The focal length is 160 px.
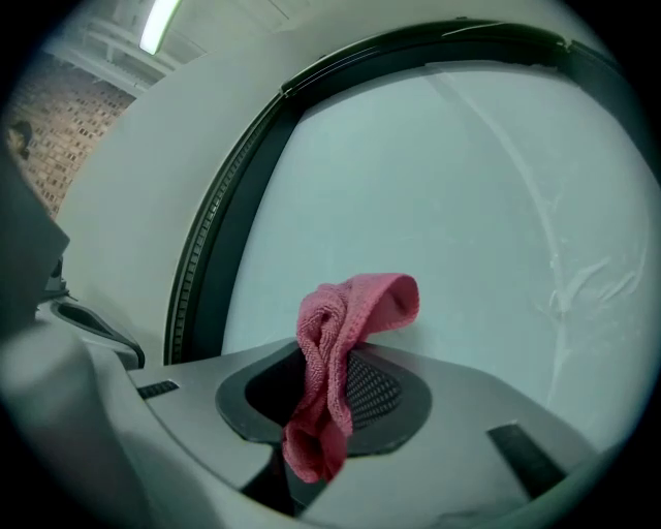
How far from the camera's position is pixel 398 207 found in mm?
142

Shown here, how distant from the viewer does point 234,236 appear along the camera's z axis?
0.849 feet

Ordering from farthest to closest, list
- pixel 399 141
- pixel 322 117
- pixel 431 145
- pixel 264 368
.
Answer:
pixel 322 117, pixel 399 141, pixel 431 145, pixel 264 368

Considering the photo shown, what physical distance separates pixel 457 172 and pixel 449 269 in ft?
0.335

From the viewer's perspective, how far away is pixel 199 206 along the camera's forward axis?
255mm

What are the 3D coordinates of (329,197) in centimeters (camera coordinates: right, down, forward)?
(0.2, -8.4, 19.4)

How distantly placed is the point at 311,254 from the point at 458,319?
0.508ft

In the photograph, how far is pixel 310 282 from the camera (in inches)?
6.70

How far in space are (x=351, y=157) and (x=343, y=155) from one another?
0.063 ft

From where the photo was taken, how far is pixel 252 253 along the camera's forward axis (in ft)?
0.826

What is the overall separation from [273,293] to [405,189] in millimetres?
198

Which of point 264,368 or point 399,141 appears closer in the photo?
point 264,368

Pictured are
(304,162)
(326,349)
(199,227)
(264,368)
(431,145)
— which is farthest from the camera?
(304,162)

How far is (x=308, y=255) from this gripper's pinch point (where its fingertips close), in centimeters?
10.0

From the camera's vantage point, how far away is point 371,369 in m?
0.069

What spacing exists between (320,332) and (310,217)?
0.496ft

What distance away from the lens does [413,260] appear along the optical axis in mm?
121

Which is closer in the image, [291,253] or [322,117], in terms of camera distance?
[291,253]

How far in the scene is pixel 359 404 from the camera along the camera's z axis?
0.240ft

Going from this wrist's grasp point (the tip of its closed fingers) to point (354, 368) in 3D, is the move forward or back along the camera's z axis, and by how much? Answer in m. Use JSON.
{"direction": "back", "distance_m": 0.025}

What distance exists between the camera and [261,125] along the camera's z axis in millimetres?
283

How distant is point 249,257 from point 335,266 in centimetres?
17.2

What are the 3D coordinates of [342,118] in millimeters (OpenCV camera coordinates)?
(28, -295, 251)

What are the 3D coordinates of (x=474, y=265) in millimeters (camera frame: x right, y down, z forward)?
(112, 2, 94)

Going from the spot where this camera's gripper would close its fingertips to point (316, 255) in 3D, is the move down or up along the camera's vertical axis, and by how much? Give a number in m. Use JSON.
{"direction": "up", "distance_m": 0.061}

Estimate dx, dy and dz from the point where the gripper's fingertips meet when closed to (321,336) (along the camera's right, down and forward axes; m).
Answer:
(0.003, -0.007, -0.014)

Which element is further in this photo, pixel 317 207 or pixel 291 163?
pixel 291 163
